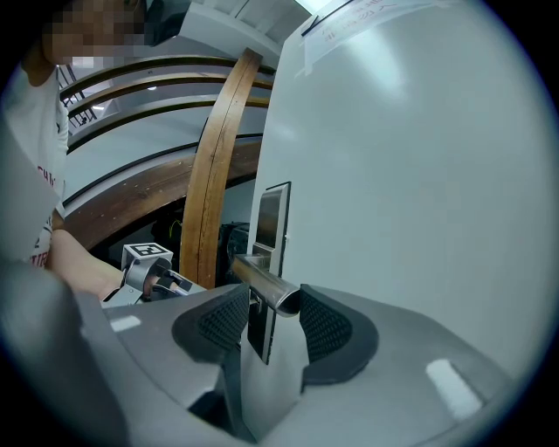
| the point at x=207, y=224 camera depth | 52 cm |
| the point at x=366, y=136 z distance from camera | 11 cm |
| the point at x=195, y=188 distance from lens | 48 cm |
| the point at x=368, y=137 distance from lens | 10 cm |
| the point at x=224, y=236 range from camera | 121 cm |
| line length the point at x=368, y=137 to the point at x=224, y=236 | 128 cm |
